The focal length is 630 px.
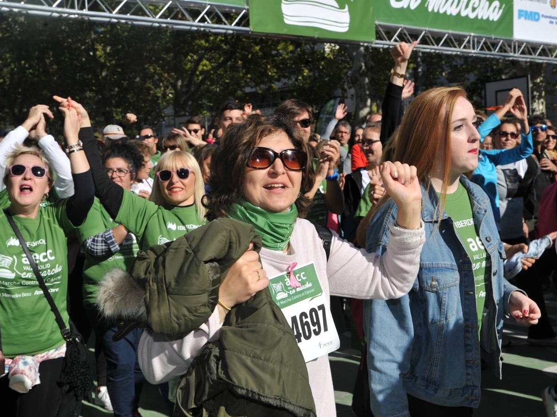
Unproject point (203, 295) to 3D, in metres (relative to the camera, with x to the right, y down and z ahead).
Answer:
(-0.19, 0.21, 1.54)

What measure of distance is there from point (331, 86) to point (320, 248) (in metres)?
22.5

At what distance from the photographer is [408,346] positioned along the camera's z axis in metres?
2.35

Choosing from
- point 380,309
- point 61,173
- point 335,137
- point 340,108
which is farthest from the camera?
point 335,137

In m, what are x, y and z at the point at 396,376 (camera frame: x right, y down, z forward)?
(0.44, 0.63, 2.31)

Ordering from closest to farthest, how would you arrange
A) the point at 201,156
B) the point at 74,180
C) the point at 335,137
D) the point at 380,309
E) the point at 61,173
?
1. the point at 380,309
2. the point at 74,180
3. the point at 61,173
4. the point at 201,156
5. the point at 335,137

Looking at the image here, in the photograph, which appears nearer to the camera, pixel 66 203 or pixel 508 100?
pixel 66 203

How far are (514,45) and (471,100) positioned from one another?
40.9 ft

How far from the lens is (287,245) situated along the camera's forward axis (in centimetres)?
209

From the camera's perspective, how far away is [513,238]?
596 cm

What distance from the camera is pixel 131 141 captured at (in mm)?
5617

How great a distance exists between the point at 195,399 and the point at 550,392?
10.7ft

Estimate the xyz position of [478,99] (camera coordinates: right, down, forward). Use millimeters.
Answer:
(8819, -4793, 27425)

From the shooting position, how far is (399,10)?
10.2m

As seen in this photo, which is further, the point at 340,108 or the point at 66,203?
the point at 340,108

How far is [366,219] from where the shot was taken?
109 inches

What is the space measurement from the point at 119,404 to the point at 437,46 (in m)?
8.63

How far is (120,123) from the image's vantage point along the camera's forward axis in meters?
11.0

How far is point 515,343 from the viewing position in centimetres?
605

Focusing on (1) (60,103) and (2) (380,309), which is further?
(1) (60,103)

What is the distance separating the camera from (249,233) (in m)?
1.71

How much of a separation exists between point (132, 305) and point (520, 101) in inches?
143

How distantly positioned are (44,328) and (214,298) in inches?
83.8
